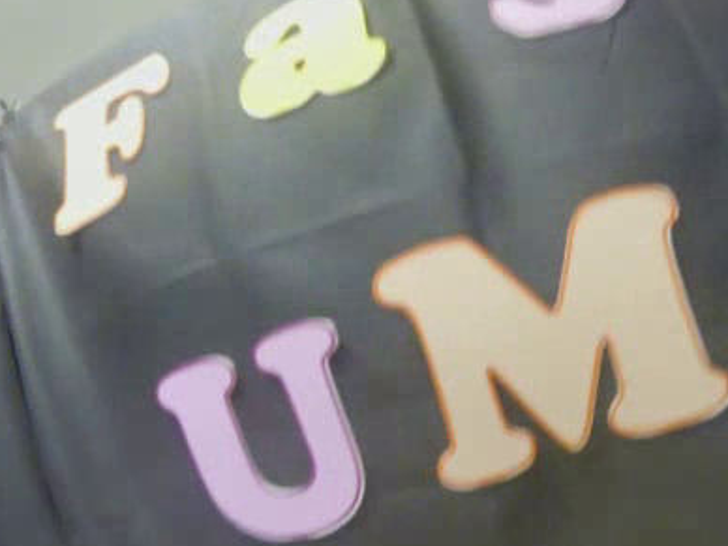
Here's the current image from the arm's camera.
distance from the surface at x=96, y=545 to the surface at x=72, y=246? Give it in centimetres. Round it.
56 cm.

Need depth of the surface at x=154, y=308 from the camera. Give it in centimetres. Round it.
87 cm.

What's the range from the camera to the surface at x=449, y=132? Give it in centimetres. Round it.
78 cm.

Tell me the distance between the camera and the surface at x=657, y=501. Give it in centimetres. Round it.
60 cm.

